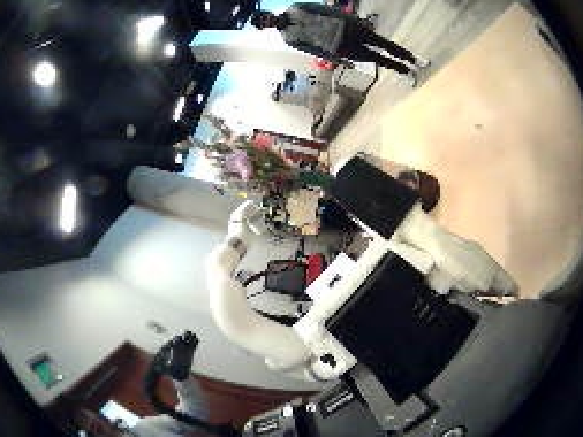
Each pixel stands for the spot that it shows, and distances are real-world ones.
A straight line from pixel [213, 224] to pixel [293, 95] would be 11.7 ft long.
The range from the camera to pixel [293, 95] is 11.9 ft.
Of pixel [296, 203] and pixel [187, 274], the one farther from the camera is pixel [187, 274].
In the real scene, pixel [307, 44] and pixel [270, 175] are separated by 5.3 ft, point to point.
